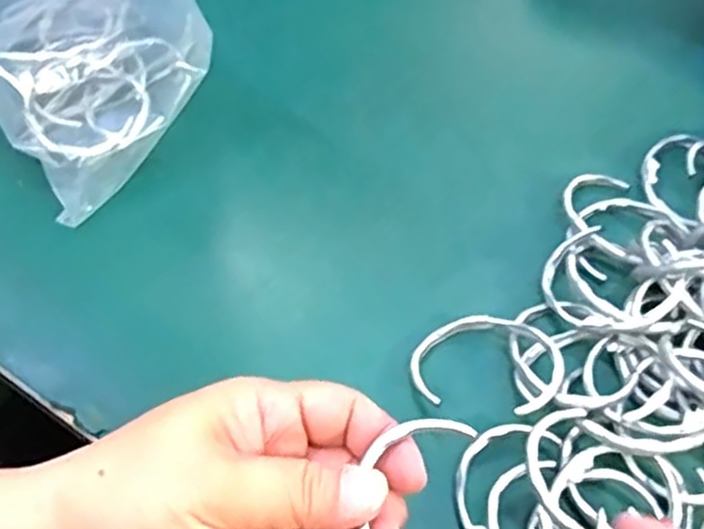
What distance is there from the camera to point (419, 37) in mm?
502

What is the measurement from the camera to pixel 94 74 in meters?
0.422

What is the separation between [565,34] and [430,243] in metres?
0.206

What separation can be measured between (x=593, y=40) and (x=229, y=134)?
0.253 m

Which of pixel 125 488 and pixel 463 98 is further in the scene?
pixel 463 98

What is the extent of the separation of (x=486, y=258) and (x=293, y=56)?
19.1 centimetres

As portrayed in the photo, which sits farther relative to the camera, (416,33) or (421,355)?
(416,33)

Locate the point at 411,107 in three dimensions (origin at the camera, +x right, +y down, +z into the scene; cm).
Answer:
(3.7, -9.7, 46.4)

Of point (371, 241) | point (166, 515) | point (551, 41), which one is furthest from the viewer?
point (551, 41)

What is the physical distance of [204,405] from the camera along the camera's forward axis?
238 millimetres

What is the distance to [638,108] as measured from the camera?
1.499 feet

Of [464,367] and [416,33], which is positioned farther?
[416,33]

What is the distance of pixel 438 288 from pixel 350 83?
0.551ft

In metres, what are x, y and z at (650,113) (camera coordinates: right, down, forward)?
(0.184, -0.093, 0.455)

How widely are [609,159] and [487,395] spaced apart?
0.176m

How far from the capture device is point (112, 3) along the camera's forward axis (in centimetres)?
44.6

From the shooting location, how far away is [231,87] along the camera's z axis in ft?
1.474

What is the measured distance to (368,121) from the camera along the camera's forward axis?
17.77 inches

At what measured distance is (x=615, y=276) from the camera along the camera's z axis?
38.3 cm

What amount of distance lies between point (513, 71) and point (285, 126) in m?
0.155

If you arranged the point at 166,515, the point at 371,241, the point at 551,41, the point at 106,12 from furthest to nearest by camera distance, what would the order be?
1. the point at 551,41
2. the point at 106,12
3. the point at 371,241
4. the point at 166,515

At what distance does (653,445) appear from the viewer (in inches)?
12.00

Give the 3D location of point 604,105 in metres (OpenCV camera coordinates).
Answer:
(0.157, -0.098, 0.459)
